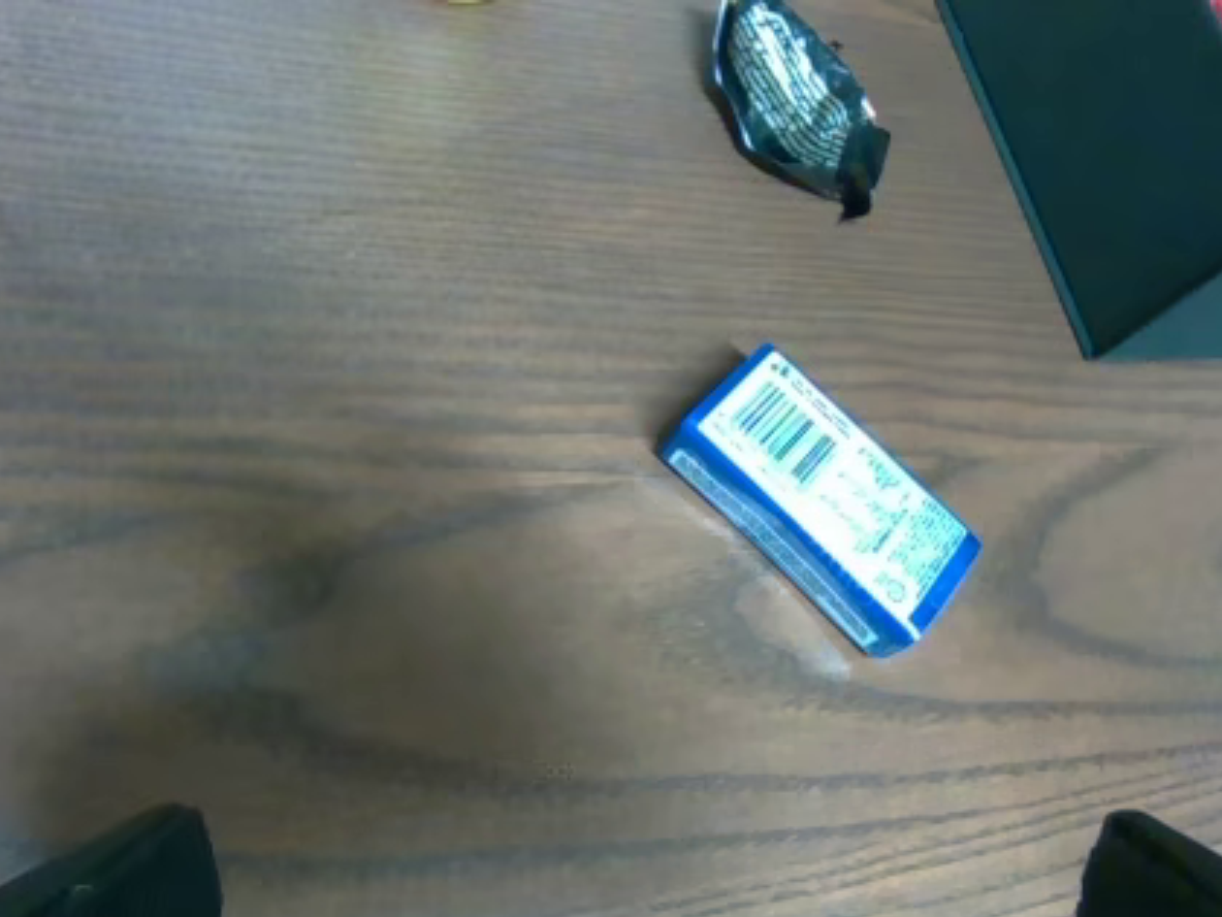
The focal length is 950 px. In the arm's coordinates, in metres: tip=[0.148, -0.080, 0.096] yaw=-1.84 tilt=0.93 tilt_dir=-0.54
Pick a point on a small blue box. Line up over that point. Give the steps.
Small blue box: pixel (772, 452)
Where the gripper would land: (452, 905)
Gap right in the image ~ 0.063 m
Gap up in the image ~ 0.101 m
Image right, in the arm's axes = (cos(yaw), sin(yaw)) = (cos(-1.84), sin(-1.84)) = (-0.266, -0.964)
Image up, in the arm's axes = (-sin(yaw), cos(yaw)) = (0.964, -0.266)
Move = gap right * image right + gap up * image up = 0.063 * (-0.266, -0.964) + 0.101 * (0.964, -0.266) = (0.081, -0.088) m
Goal = tip + move = (0.148, -0.080) + (0.081, -0.088) = (0.229, -0.168) m
Length of the move = sqrt(0.081**2 + (-0.088)**2) = 0.120 m
Lined up already (within 0.02 m)? 0.120 >= 0.02, so no
